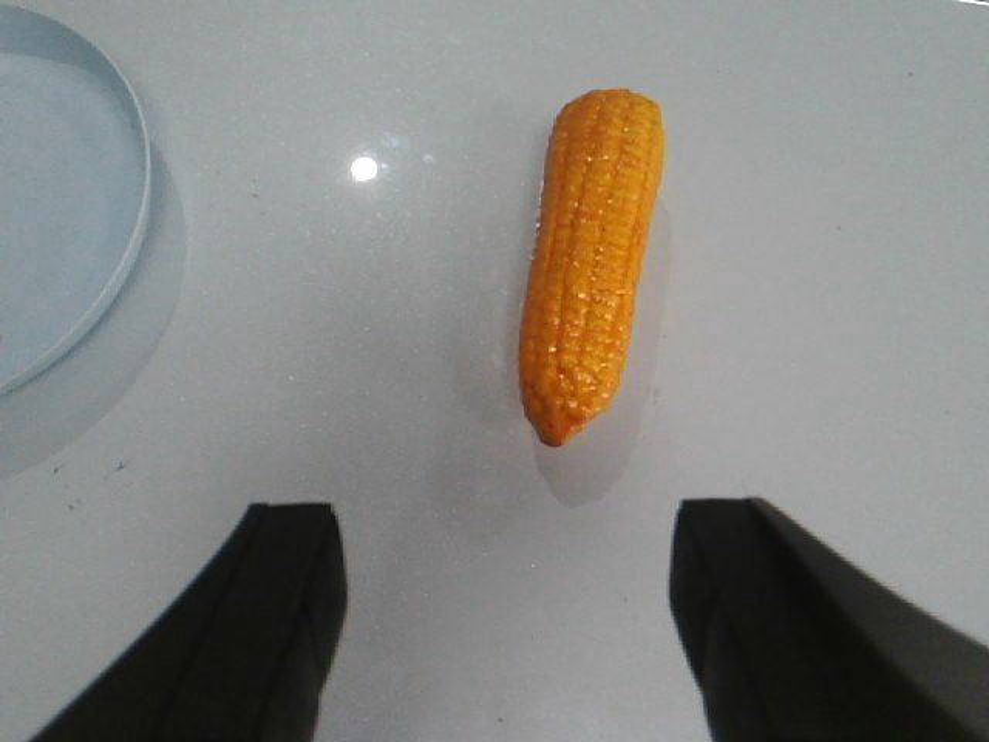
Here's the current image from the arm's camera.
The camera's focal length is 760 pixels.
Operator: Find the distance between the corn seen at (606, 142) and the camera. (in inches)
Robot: Approx. 10.8 inches
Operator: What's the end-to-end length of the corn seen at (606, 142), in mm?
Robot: Approx. 132 millimeters
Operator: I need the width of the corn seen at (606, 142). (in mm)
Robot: Approx. 38 millimeters
